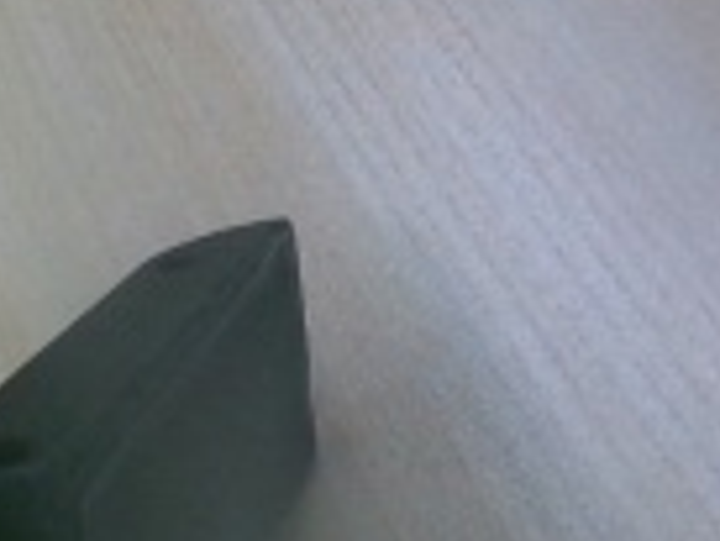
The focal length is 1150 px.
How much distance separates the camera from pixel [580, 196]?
Approx. 11.3 cm.
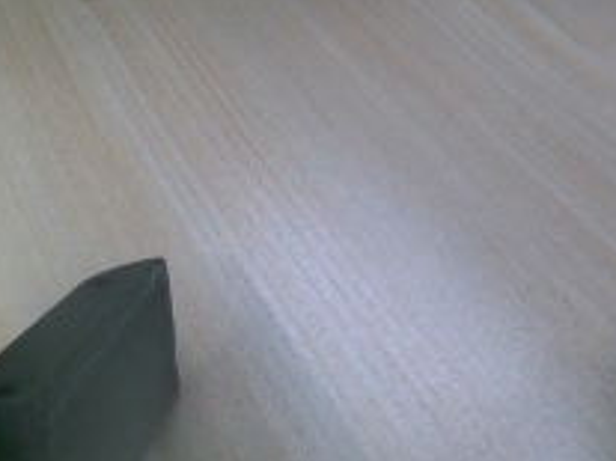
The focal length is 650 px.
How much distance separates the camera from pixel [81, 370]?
Approx. 6.9 cm.
